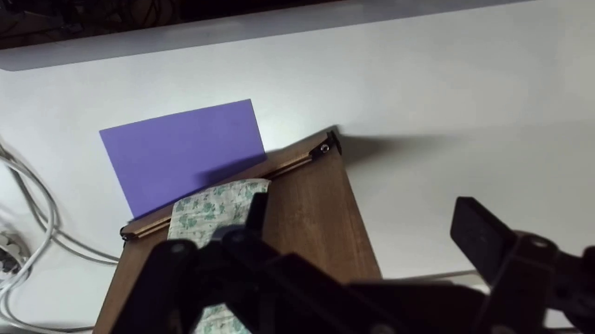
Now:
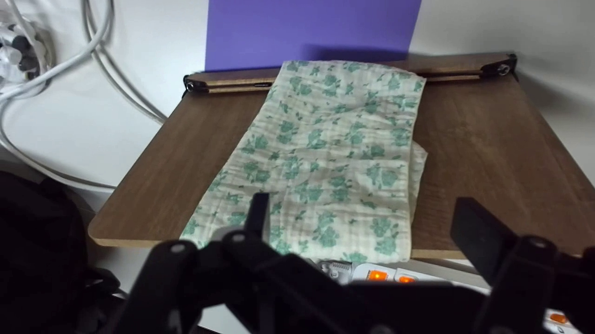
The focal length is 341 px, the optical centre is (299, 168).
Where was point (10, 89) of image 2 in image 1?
[6, 285]
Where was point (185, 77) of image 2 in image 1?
[121, 230]
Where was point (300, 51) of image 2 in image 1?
[193, 180]
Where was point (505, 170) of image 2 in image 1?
[319, 241]
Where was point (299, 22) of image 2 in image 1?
[182, 162]
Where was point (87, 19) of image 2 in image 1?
[38, 215]
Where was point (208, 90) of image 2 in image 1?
[138, 236]
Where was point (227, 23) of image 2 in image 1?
[134, 181]
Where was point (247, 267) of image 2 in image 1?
on the gripper
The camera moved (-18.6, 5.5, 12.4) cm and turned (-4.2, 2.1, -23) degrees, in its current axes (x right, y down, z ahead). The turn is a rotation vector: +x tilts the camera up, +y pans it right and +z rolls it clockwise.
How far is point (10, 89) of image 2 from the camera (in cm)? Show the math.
Match in image 1: (6, 285)
Lens distortion: small
With the camera's turn undone = (6, 285) rotated by (4.2, -2.1, 23) degrees = (-32, 134)
Parallax in y = 134 - 89 = 45 px
Pixels from centre = 134 - 168 = -34 px
Depth = (focal length × move down - pixels from centre × move ahead) / parallax = (341 × 5.5 - (-34) × 12.4) / 45 = (1875.5 - (-421.6)) / 45 = 2297.1 / 45 = 51.0 cm
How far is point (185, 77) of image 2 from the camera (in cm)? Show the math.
Match in image 1: (121, 230)
Lens distortion: small
With the camera's turn undone = (121, 230) rotated by (4.2, -2.1, 23) degrees = (100, 128)
Parallax in x = 100 - 185 = -85 px
Pixels from centre = 100 - 299 = -199 px
Depth = (focal length × move right - pixels from centre × move ahead) / parallax = (341 × (-18.6) - (-199) × 12.4) / (-85) = (-6342.6 - (-2467.6)) / (-85) = -3875 / (-85) = 45.6 cm
